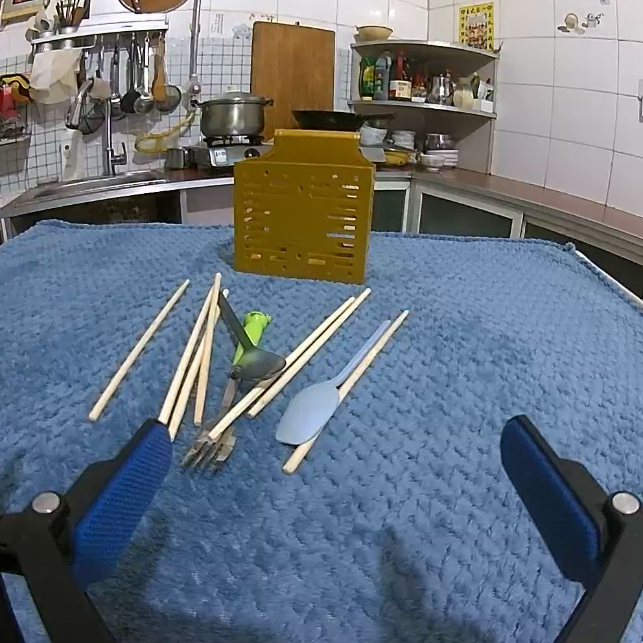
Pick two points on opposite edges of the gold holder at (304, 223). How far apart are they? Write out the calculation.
Real span ≈ 15.3 cm
Edge pixels: (233, 201), (372, 209)
Span in pixels = sqrt((372 - 233)^2 + (209 - 201)^2) = 139 px
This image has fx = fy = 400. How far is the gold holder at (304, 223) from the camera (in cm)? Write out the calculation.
Distance from the camera = focal length * real span / span in pixels = 400 * 15.3 / 139 = 44.0 cm
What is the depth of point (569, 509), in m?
0.064
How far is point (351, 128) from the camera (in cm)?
153.2
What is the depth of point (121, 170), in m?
1.376
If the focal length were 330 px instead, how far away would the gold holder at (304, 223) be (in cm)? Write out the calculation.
Distance from the camera = focal length * real span / span in pixels = 330 * 15.3 / 139 = 36.3 cm
